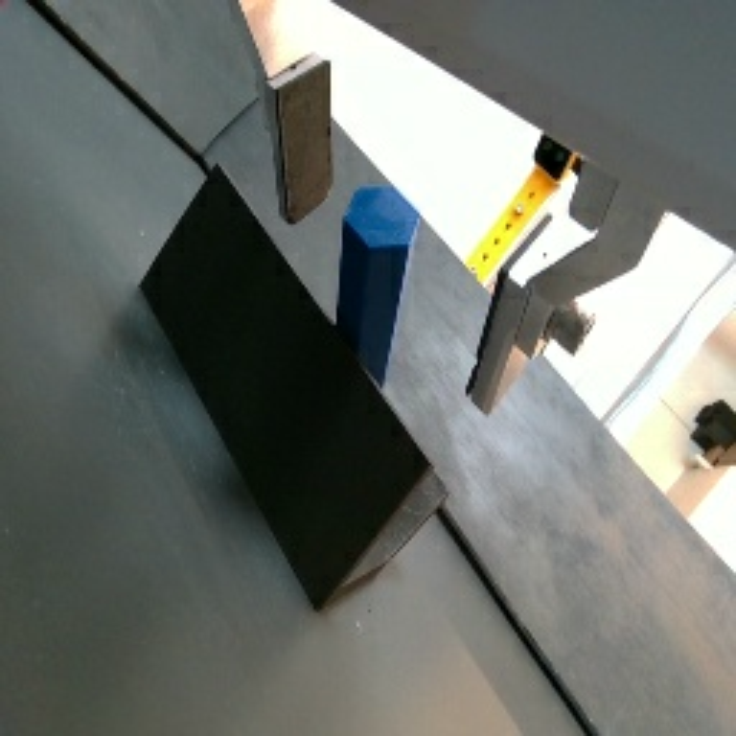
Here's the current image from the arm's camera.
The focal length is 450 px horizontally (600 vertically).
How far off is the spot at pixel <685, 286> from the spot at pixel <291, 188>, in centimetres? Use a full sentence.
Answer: Between the spot at pixel <291, 188> and the spot at pixel <685, 286>, the distance is 52.2 centimetres.
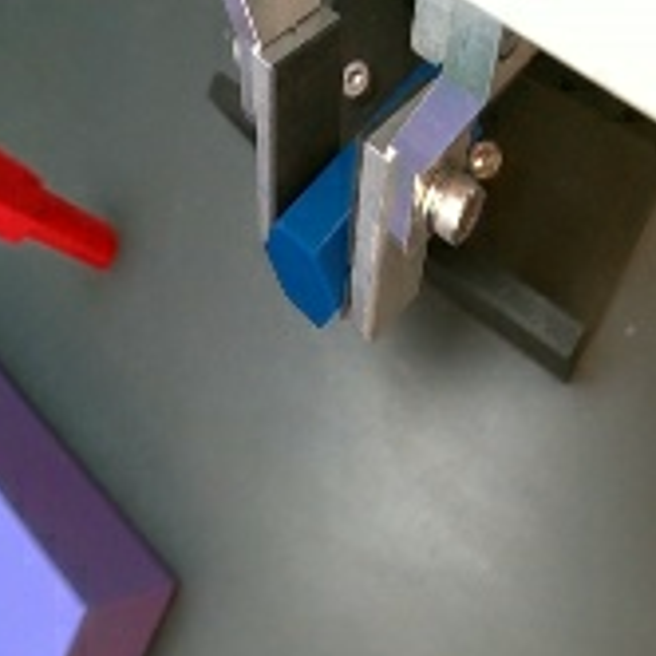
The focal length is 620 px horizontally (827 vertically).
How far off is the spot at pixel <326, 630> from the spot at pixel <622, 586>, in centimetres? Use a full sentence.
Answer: Between the spot at pixel <622, 586> and the spot at pixel <326, 630>, the distance is 9.4 centimetres.
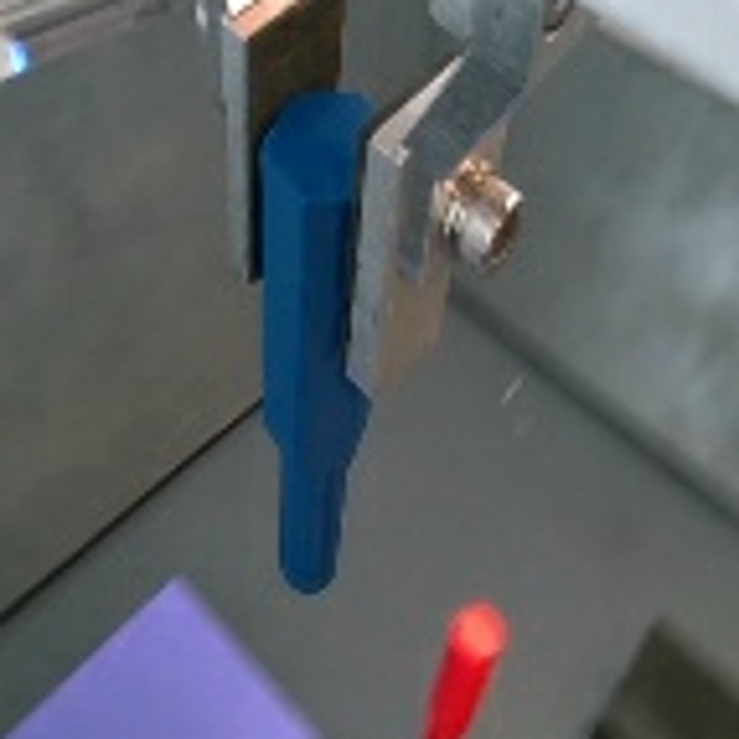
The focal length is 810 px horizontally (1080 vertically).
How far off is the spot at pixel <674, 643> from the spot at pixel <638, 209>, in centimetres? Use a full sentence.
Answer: Between the spot at pixel <638, 209> and the spot at pixel <674, 643>, the distance is 27.9 centimetres.
